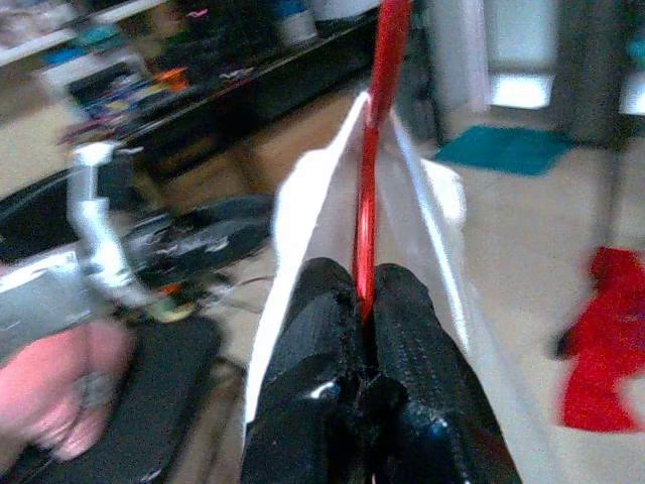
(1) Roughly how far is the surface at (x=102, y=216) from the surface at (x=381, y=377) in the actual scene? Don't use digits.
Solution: ten inches
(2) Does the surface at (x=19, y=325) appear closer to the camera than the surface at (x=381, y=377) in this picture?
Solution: no
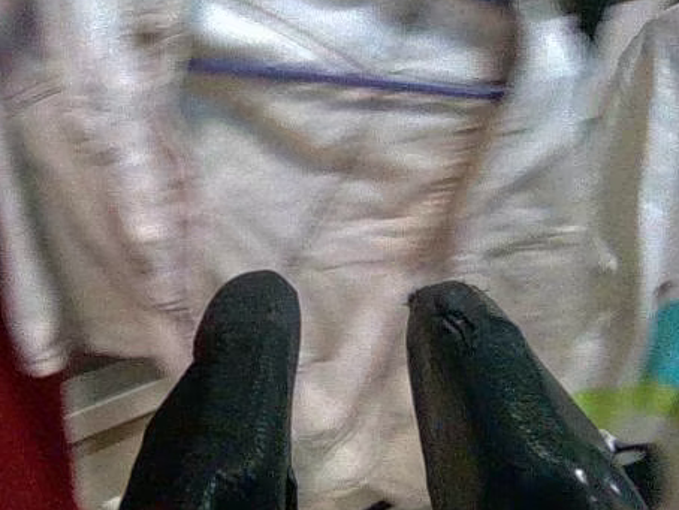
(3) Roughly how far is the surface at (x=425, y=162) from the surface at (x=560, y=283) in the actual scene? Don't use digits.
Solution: five inches
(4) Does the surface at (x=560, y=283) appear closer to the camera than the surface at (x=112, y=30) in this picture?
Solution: no
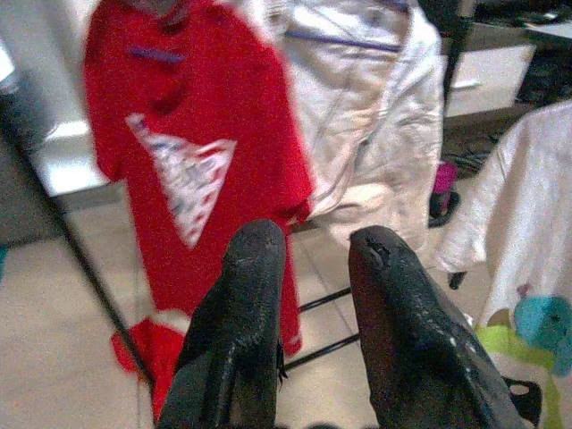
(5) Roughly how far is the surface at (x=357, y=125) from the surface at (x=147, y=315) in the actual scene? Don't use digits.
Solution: twenty-eight inches
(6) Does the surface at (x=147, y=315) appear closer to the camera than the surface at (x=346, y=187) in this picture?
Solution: no
